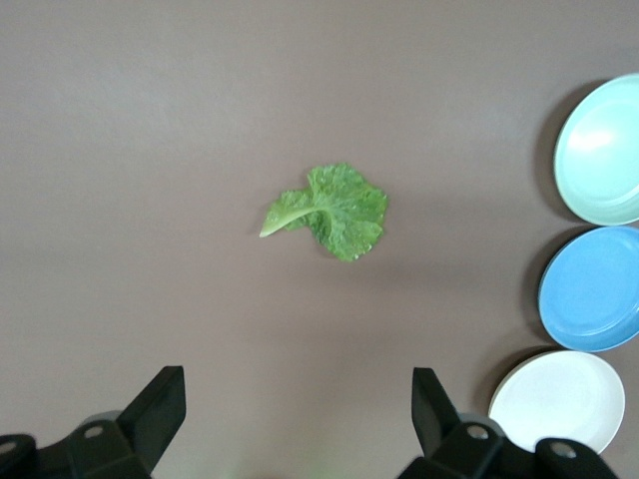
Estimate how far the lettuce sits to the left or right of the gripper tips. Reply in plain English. 3.6 centimetres to the right.
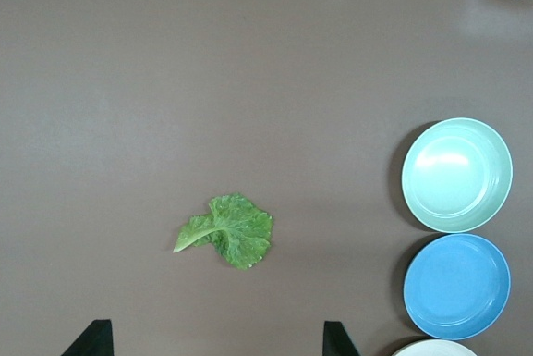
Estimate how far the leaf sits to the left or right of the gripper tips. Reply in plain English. 0.2 centimetres to the right.
